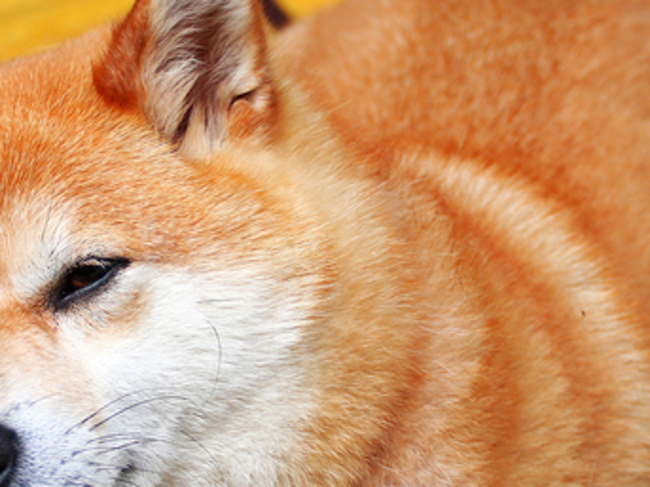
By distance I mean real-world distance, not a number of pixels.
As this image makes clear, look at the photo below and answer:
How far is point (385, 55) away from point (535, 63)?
29cm

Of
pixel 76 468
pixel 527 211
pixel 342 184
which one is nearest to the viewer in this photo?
pixel 76 468

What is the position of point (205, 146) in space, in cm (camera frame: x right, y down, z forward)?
(-16, -13, 180)

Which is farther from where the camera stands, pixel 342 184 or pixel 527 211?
pixel 527 211

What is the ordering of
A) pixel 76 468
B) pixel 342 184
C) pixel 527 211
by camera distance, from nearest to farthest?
pixel 76 468
pixel 342 184
pixel 527 211

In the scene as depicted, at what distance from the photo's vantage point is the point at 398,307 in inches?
69.6

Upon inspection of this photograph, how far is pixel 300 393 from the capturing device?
165cm

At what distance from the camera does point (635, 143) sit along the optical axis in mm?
2413

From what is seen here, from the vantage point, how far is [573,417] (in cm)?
196

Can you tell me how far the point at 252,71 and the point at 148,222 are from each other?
0.27 metres

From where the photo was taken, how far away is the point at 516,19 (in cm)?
262

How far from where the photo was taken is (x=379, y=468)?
5.66ft

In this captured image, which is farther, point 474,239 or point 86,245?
point 474,239

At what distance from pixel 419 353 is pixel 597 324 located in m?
0.48

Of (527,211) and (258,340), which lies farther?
(527,211)

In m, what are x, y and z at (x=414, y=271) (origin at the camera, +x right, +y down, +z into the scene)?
(0.12, 0.04, 1.83)

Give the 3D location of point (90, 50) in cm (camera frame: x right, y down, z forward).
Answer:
(-34, -28, 190)

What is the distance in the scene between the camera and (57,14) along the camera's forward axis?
430cm

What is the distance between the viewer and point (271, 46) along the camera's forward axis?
1895 mm

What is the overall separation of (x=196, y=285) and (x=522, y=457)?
0.54 meters

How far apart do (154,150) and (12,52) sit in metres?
2.53

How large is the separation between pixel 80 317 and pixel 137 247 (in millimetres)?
115

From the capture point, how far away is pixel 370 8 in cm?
277
